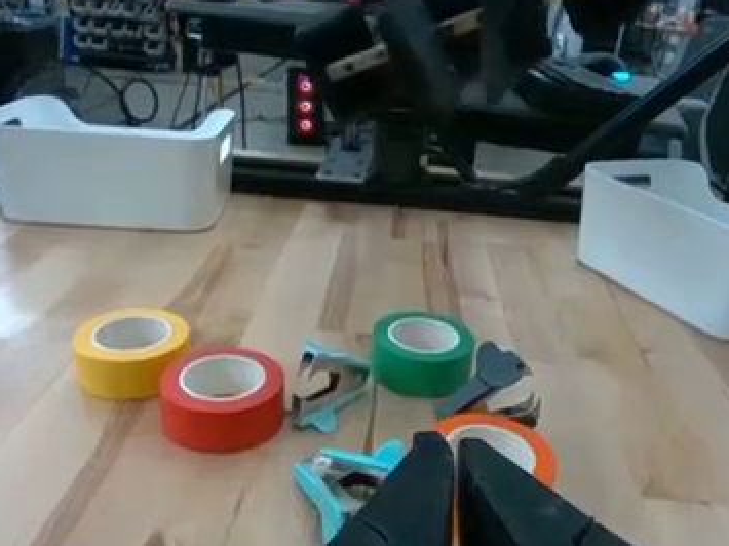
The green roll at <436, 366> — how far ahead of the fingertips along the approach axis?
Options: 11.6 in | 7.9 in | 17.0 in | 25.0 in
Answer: 7.9 in
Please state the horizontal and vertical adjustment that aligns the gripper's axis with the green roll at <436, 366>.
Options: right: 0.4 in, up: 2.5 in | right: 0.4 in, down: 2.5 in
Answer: right: 0.4 in, down: 2.5 in
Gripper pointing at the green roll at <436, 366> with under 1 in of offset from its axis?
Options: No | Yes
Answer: No
